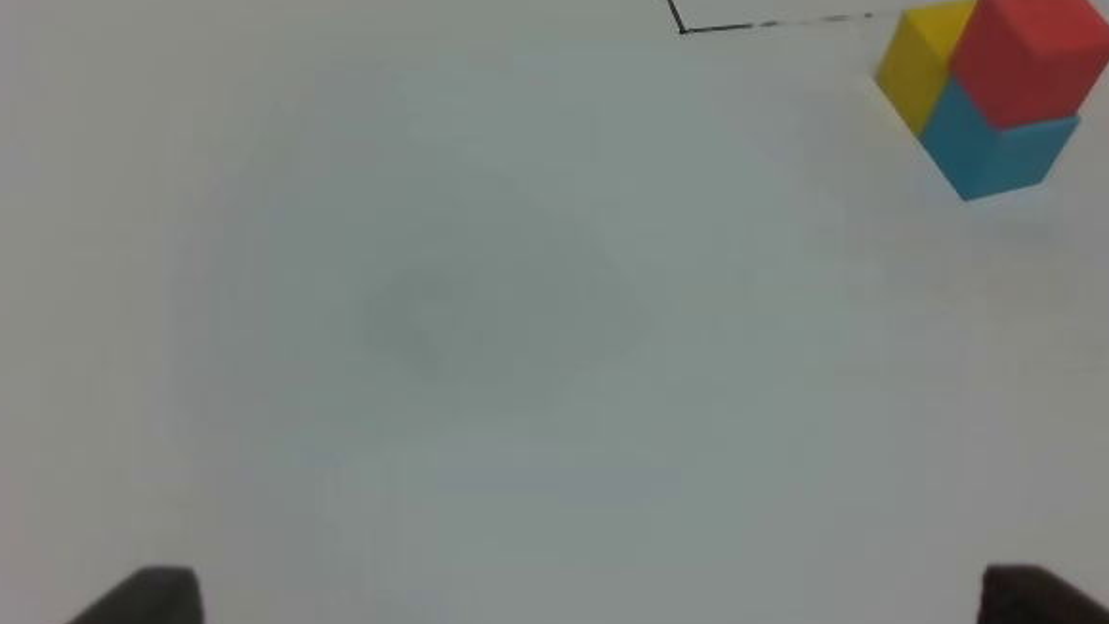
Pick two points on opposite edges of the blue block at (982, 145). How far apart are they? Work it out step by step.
Physical span ≈ 5.2 cm
Edge pixels: (926, 129), (1050, 166)
Apparent span = sqrt((1050 - 926)^2 + (166 - 129)^2) = 129 px
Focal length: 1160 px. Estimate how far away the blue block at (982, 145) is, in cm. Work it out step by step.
Distance from the camera = focal length * physical span / apparent span = 1160 * 5.2 / 129 = 46.8 cm
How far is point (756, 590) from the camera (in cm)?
37.6
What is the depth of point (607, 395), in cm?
41.5
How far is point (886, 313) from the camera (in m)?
0.446
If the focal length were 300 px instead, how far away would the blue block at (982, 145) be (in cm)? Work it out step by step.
Distance from the camera = focal length * physical span / apparent span = 300 * 5.2 / 129 = 12.1 cm
